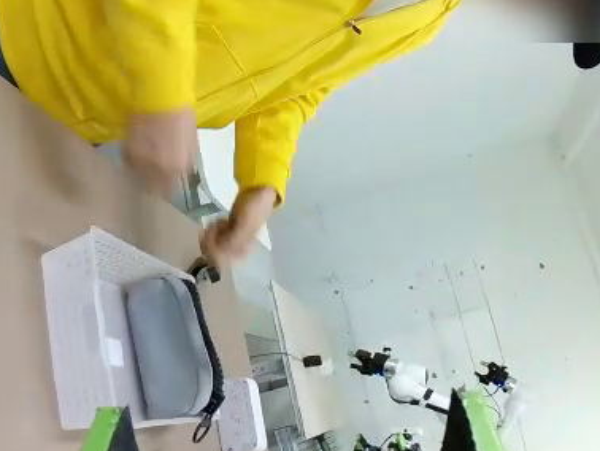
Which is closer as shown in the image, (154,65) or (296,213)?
(154,65)

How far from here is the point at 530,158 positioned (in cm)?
387.6

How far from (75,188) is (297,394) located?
1.567m

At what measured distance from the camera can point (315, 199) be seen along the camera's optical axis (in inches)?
162.15

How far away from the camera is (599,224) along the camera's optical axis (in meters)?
3.408

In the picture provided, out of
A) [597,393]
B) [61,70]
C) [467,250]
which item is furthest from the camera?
[467,250]

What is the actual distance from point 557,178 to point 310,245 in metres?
1.836

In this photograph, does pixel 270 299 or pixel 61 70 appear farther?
pixel 270 299

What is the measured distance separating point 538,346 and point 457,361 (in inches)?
21.45

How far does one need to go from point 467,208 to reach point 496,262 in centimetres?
42.9

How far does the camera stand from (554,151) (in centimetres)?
385.2

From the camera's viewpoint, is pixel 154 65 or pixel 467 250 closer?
pixel 154 65

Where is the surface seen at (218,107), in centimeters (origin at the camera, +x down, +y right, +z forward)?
(-17.2, -11.7, 81.3)

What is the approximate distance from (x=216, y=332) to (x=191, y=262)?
0.143 metres

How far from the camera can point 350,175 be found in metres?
3.901

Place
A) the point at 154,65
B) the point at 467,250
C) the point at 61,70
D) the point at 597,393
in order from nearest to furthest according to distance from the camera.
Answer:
1. the point at 154,65
2. the point at 61,70
3. the point at 597,393
4. the point at 467,250

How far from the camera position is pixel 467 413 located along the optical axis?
0.131m

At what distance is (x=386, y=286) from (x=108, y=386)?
3382mm

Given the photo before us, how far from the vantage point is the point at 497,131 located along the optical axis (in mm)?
3702

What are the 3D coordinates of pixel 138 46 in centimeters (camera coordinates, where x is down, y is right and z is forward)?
(-18.5, -16.3, 55.4)

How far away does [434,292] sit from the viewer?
3713 millimetres

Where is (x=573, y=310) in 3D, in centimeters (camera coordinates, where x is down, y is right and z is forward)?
(53.5, 181.0, 346.0)

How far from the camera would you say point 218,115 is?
0.839m
